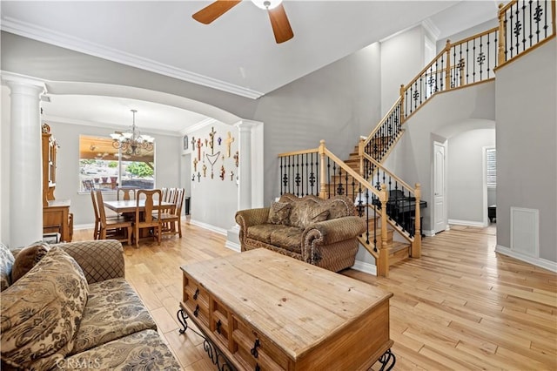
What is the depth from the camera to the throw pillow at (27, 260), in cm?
128.6
